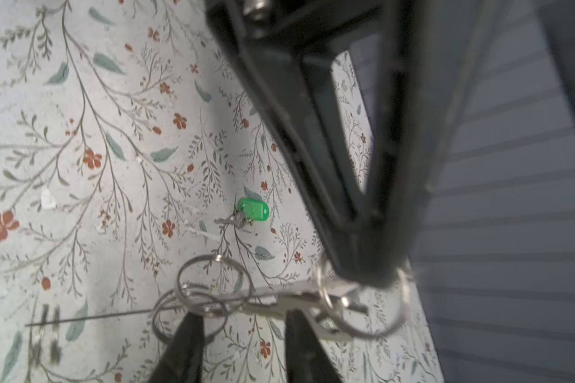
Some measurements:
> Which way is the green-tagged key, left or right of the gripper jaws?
right
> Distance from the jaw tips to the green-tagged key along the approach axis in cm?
22.9
